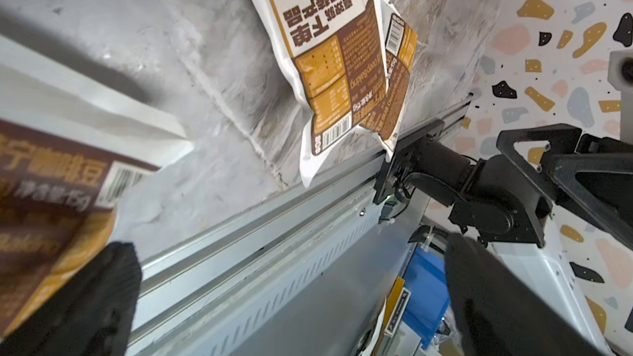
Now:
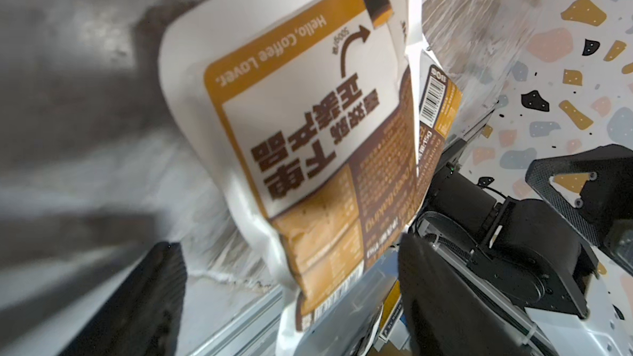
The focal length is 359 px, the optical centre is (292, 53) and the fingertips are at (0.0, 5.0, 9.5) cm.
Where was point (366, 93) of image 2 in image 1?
out of view
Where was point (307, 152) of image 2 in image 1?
[313, 21]
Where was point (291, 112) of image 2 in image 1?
out of view
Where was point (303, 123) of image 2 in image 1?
[309, 3]
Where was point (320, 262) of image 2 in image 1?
[323, 93]
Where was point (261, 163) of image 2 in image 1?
[288, 22]
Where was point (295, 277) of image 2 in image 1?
[309, 101]
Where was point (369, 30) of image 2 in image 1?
out of view
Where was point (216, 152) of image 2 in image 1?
[265, 12]
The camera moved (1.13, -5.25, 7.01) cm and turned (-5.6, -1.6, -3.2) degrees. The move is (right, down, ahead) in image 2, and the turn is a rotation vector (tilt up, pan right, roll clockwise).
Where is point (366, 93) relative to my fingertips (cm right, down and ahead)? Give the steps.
Match in image 1: out of view, so can't triangulate
Estimated depth ~ 10.7 cm
Right of the camera = (x - centre x) * depth / focal length = (366 - 292) * 10.7 / 359 = 2.2 cm
Down from the camera = (y - centre y) * depth / focal length = (93 - 53) * 10.7 / 359 = 1.2 cm
From the fingertips = (right, down, depth) - fingertips = (2.2, 1.2, 10.7) - (0.0, 5.0, 9.5) = (2.2, -3.8, 1.2) cm
Is that point where the fingertips would close? no
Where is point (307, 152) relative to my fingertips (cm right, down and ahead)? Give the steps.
Match in image 1: (313, 21)
Lens distortion: small
Corrected for the turn = (313, 21) rotated by (5.6, 1.6, 3.2) degrees = (326, -13)
Disparity in y = -13 - 152 = -165 px
Pixels from centre = -13 - 53 = -66 px
Depth = (focal length * move down - pixels from centre * move ahead) / disparity = (359 * (-5.25) - (-66) * 7.01) / (-165) = (-1884.75 - (-462.66)) / (-165) = -1422.09 / (-165) = 8.6 cm
Right of the camera ~ 0.4 cm
Down from the camera ~ 2.2 cm
From the fingertips = (right, down, depth) - fingertips = (0.4, 2.2, 8.6) - (0.0, 5.0, 9.5) = (0.4, -2.8, -0.9) cm
Is that point where the fingertips would close? no
